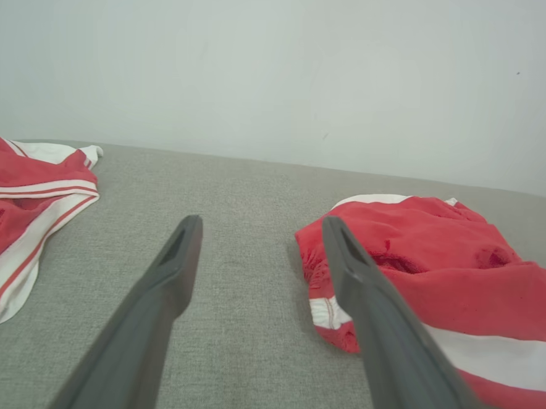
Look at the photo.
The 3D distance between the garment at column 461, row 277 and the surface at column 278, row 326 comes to 13 centimeters.
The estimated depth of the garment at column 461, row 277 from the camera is 21 centimeters.
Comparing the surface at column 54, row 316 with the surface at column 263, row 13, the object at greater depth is the surface at column 263, row 13.
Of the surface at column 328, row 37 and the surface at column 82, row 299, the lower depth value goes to the surface at column 82, row 299.
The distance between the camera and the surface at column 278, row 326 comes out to 22 centimeters.
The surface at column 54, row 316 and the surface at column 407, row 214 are 32 centimeters apart.
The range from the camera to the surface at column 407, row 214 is 32 centimeters.
